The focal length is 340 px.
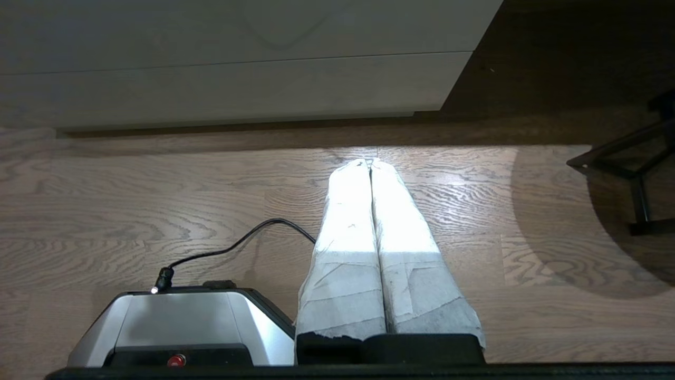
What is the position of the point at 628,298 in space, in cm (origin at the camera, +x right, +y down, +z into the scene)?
(70.4, 26.0, 81.0)

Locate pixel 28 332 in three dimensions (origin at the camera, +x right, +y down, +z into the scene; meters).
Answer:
(-0.803, 0.367, 0.872)

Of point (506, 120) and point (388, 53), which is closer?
point (388, 53)

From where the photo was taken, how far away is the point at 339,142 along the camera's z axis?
922 millimetres

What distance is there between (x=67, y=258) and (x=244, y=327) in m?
0.637

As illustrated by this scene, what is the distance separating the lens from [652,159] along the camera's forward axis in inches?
32.84

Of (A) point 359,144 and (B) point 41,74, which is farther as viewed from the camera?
(A) point 359,144

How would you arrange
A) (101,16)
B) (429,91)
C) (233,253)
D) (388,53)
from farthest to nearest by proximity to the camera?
(233,253) → (429,91) → (388,53) → (101,16)

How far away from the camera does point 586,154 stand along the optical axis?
812 mm

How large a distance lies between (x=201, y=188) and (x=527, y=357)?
915 millimetres

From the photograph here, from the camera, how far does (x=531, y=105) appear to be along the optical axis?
912 millimetres

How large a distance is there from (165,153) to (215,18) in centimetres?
57.2

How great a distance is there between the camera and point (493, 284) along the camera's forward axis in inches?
32.77

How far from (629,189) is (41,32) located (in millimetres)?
1269

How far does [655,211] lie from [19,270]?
1672 millimetres

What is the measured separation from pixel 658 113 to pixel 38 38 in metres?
1.368

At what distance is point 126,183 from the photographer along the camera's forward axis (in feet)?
3.065

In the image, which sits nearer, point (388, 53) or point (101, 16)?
point (101, 16)

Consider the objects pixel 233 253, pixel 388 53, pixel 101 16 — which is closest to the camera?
pixel 101 16

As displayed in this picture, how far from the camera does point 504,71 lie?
93.4 cm

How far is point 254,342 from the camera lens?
0.599 meters

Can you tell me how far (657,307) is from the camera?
80.6 cm

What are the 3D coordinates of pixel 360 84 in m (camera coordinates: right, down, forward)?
(0.046, -0.217, 0.693)
